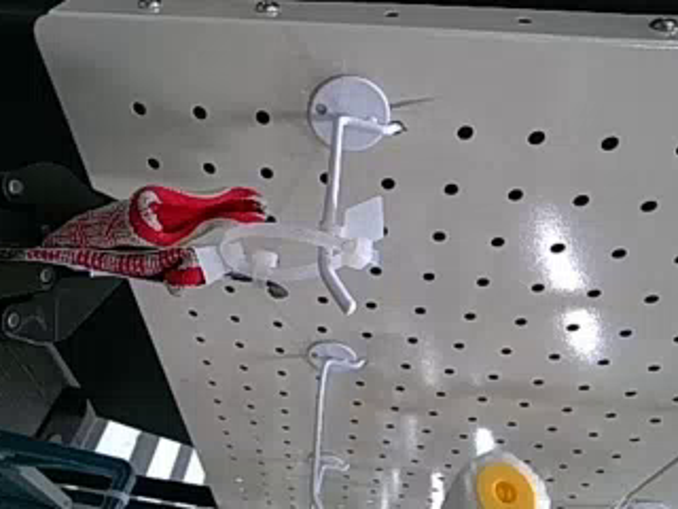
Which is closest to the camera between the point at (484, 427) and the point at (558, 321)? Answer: The point at (558, 321).
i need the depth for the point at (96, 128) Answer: Approx. 0.212 m.
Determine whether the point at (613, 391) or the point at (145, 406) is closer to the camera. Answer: The point at (613, 391).
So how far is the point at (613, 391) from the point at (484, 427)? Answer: Approx. 0.094 m.
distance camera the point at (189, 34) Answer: Approx. 0.179 m.
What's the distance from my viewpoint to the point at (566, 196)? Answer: Approx. 0.212 m.
